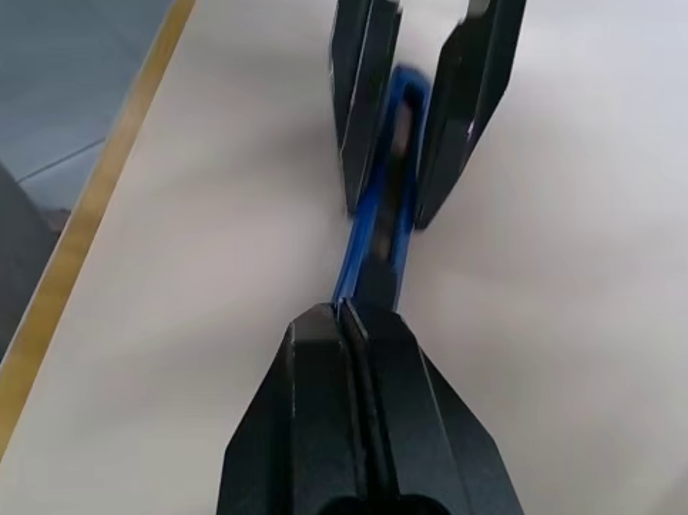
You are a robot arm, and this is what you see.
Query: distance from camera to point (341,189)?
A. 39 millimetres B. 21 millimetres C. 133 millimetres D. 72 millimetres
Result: C. 133 millimetres
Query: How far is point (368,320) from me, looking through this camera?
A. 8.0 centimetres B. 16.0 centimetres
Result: A. 8.0 centimetres
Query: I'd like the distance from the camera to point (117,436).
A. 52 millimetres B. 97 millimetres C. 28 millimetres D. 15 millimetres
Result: B. 97 millimetres
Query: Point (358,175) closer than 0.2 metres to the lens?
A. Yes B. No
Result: A. Yes
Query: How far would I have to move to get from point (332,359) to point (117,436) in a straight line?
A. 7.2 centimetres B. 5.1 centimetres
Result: B. 5.1 centimetres
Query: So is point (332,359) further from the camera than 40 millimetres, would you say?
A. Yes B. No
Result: A. Yes
